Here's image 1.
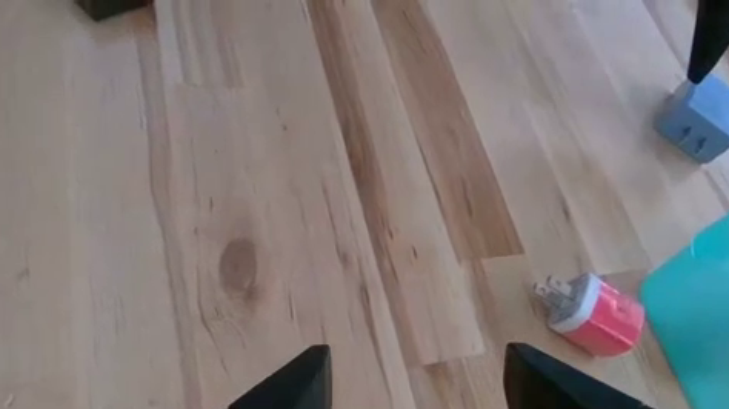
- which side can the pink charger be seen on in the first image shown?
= right
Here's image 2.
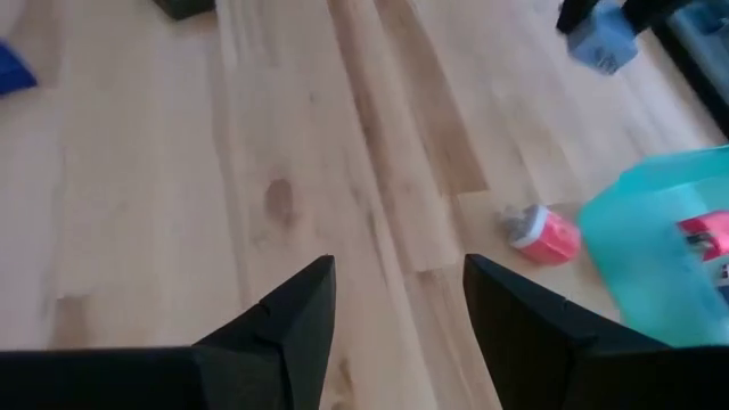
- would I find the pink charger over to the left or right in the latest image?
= right
